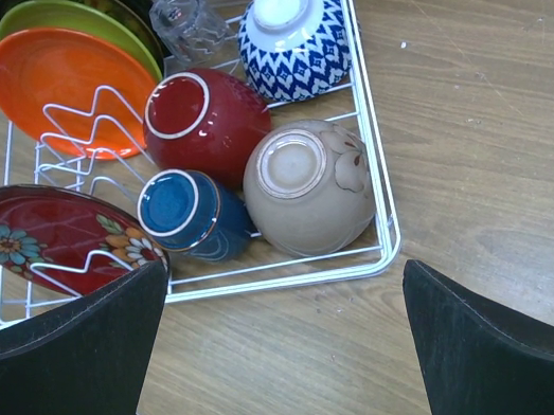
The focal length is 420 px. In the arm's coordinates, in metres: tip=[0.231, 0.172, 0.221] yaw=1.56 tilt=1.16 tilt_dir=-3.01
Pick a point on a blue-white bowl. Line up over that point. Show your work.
Blue-white bowl: pixel (295, 52)
Going straight down, the gripper lands at: (371, 303)
Offset right in the picture ≈ -0.041 m
Offset up in the picture ≈ 0.201 m
Picture right, in the arm's axes = (cos(yaw), sin(yaw)) = (cos(1.56), sin(1.56)) = (0.011, 1.000)
Picture up, in the arm's axes = (-sin(yaw), cos(yaw)) = (-1.000, 0.011)
Move = offset right × picture right + offset up × picture up = -0.041 × (0.011, 1.000) + 0.201 × (-1.000, 0.011) = (-0.201, -0.039) m
Target = tip + move = (0.231, 0.172) + (-0.201, -0.039) = (0.030, 0.133) m
Distance to move = √((-0.201)² + (-0.039)²) = 0.205 m
Lined up before the move (within 0.02 m)? 0.205 ≥ 0.02, so no
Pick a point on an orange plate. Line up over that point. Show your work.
Orange plate: pixel (38, 66)
Going straight down, the gripper lands at: (371, 303)
Offset right in the picture ≈ -0.261 m
Offset up in the picture ≈ 0.204 m
Picture right, in the arm's axes = (cos(yaw), sin(yaw)) = (cos(1.56), sin(1.56)) = (0.011, 1.000)
Picture up, in the arm's axes = (-sin(yaw), cos(yaw)) = (-1.000, 0.011)
Move = offset right × picture right + offset up × picture up = -0.261 × (0.011, 1.000) + 0.204 × (-1.000, 0.011) = (-0.207, -0.259) m
Target = tip + move = (0.231, 0.172) + (-0.207, -0.259) = (0.024, -0.087) m
Distance to move = √((-0.207)² + (-0.259)²) = 0.332 m
Lined up before the move (within 0.02 m)? 0.332 ≥ 0.02, so no
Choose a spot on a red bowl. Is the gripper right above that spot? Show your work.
Red bowl: pixel (206, 121)
Going straight down, the gripper lands at: (371, 303)
Offset right in the picture ≈ -0.109 m
Offset up in the picture ≈ 0.139 m
Picture right, in the arm's axes = (cos(yaw), sin(yaw)) = (cos(1.56), sin(1.56)) = (0.011, 1.000)
Picture up, in the arm's axes = (-sin(yaw), cos(yaw)) = (-1.000, 0.011)
Move = offset right × picture right + offset up × picture up = -0.109 × (0.011, 1.000) + 0.139 × (-1.000, 0.011) = (-0.140, -0.107) m
Target = tip + move = (0.231, 0.172) + (-0.140, -0.107) = (0.091, 0.065) m
Distance to move = √((-0.140)² + (-0.107)²) = 0.176 m
Lined up (within 0.02 m)? 0.176 ≥ 0.02, so no
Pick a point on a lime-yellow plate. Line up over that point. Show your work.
Lime-yellow plate: pixel (38, 13)
Going straight down, the gripper lands at: (371, 303)
Offset right in the picture ≈ -0.242 m
Offset up in the picture ≈ 0.236 m
Picture right, in the arm's axes = (cos(yaw), sin(yaw)) = (cos(1.56), sin(1.56)) = (0.011, 1.000)
Picture up, in the arm's axes = (-sin(yaw), cos(yaw)) = (-1.000, 0.011)
Move = offset right × picture right + offset up × picture up = -0.242 × (0.011, 1.000) + 0.236 × (-1.000, 0.011) = (-0.239, -0.239) m
Target = tip + move = (0.231, 0.172) + (-0.239, -0.239) = (-0.008, -0.067) m
Distance to move = √((-0.239)² + (-0.239)²) = 0.338 m
Lined up before the move (within 0.02 m)? 0.338 ≥ 0.02, so no
